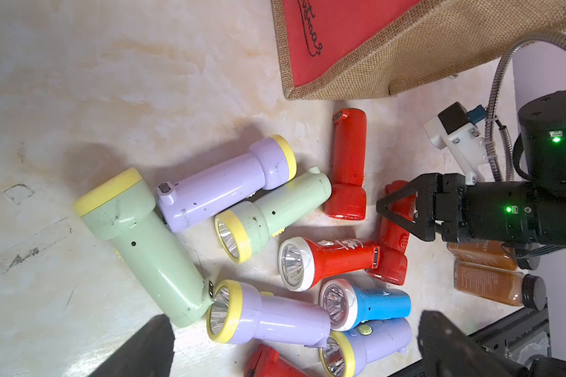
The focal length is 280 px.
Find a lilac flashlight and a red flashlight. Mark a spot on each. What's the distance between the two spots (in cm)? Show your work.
Lilac flashlight: at (193, 200), depth ≈ 22.3 cm
Red flashlight: at (345, 207), depth ≈ 30.2 cm
Offset across the image ≈ 13.5 cm
Depth offset = 30.2 − 22.3 = 7.9 cm
Straight-line distance = √(offset across the image² + depth offset²) = √(13.5² + 7.9²) = 15.6 cm
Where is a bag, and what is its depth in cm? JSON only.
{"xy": [398, 9], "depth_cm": 19.9}
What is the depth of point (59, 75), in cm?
21.0
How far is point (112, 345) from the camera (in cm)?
21.8
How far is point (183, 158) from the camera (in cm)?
25.4
